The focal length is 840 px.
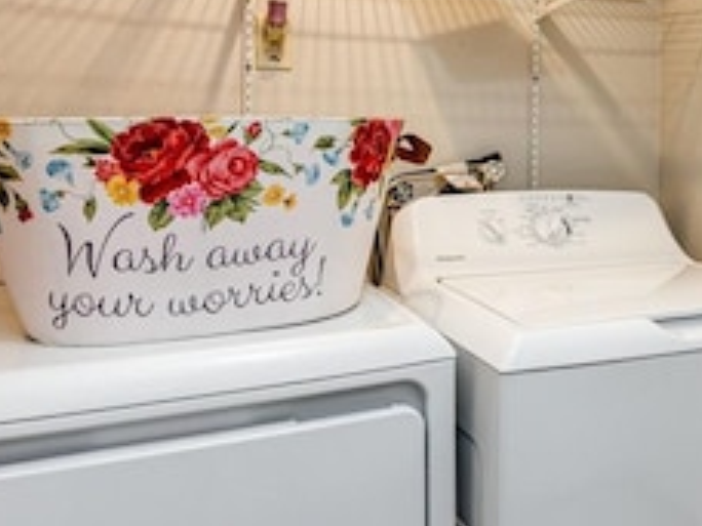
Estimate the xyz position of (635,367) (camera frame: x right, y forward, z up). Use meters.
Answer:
(0.43, 1.27, -0.17)

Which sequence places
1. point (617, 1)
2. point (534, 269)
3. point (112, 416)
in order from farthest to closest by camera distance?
point (617, 1) > point (534, 269) > point (112, 416)

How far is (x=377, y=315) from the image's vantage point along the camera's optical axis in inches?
55.8

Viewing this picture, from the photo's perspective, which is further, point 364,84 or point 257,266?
point 364,84

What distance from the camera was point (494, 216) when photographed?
1772 mm

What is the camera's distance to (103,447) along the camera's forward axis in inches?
47.9

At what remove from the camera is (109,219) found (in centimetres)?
125

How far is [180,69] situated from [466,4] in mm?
653

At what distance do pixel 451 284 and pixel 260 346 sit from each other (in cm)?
49

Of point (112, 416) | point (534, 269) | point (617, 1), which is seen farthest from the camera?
point (617, 1)

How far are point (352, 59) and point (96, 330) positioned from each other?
0.91 metres

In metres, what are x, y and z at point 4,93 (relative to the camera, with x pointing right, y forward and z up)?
(-0.64, 1.85, 0.34)

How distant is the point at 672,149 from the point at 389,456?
125 centimetres

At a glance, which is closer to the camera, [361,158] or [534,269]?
[361,158]

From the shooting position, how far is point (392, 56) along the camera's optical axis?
6.48ft

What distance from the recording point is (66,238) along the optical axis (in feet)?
4.15

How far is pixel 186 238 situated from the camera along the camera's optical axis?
1280 mm

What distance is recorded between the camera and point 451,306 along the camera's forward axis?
147 cm

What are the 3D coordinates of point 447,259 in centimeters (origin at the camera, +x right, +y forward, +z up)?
(20, 171, 1)

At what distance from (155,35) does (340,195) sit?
0.76m

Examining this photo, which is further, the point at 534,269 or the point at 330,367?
the point at 534,269

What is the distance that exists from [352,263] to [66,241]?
0.39 m

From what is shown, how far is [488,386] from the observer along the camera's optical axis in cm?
126
